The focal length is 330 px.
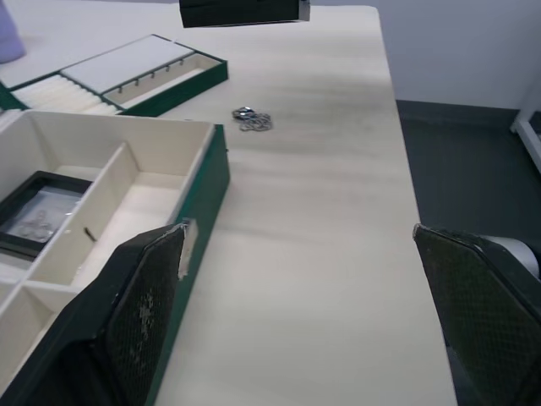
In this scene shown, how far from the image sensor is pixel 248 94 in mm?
417

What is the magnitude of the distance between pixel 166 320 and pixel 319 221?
199 mm

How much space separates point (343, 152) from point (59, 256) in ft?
0.828

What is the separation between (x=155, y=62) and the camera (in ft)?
1.421

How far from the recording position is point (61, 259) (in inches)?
8.53

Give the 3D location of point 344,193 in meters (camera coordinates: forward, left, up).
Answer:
(0.293, -0.064, 0.007)

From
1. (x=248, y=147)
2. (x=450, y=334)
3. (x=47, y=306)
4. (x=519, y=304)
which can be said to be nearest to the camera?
(x=519, y=304)

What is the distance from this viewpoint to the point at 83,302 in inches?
2.40

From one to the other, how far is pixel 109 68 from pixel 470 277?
46.9cm

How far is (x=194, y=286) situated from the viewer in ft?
0.758

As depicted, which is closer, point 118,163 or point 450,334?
point 450,334

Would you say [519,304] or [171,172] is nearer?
[519,304]

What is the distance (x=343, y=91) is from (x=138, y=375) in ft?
1.330

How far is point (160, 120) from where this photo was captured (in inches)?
10.43

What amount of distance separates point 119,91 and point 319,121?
0.771 feet

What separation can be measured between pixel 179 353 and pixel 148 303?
148 mm

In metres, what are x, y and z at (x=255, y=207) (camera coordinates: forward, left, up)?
(0.283, 0.013, -0.005)

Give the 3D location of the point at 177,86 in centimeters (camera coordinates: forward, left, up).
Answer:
(39.4, 10.9, 13.4)

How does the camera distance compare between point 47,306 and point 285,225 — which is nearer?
point 47,306

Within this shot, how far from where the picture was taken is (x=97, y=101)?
37.3cm

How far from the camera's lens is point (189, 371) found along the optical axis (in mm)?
192

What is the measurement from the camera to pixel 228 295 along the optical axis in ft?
0.740

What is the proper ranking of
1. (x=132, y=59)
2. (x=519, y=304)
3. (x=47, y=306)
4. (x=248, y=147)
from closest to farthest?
1. (x=519, y=304)
2. (x=47, y=306)
3. (x=248, y=147)
4. (x=132, y=59)
